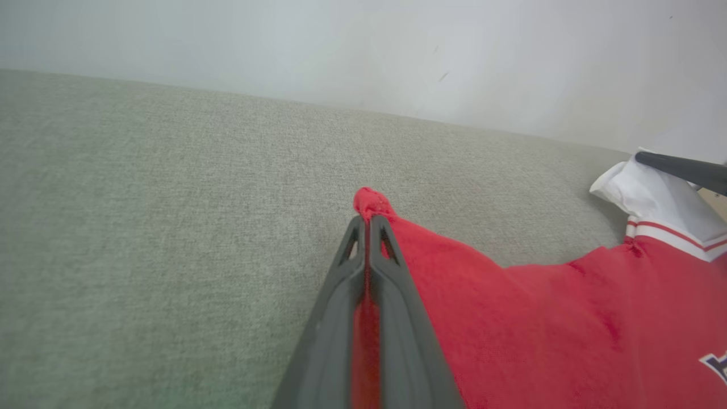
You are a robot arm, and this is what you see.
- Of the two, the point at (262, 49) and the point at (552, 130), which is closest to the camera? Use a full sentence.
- Of the point at (262, 49) and the point at (552, 130), the lower depth value goes to the point at (262, 49).
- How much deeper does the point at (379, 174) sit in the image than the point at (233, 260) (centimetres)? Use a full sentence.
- Compared with the point at (233, 260), the point at (379, 174) is farther from the lens by 7 centimeters.
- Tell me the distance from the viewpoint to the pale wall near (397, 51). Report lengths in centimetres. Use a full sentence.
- The z-distance from the camera to the pale wall near (397, 51) is 38 centimeters.
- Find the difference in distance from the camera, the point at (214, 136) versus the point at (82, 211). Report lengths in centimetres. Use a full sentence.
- The difference in camera distance, the point at (214, 136) minus the point at (82, 211), is 6 centimeters.
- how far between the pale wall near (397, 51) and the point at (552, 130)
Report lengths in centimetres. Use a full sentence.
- The Euclidean distance from the pale wall near (397, 51) to the point at (552, 130) measures 40 centimeters.
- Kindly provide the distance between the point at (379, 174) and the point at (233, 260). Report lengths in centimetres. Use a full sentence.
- The distance from the point at (379, 174) to the point at (233, 260) is 11 centimeters.
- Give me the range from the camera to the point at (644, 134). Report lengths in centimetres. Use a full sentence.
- In camera coordinates, the point at (644, 134) has a depth of 64 centimeters.
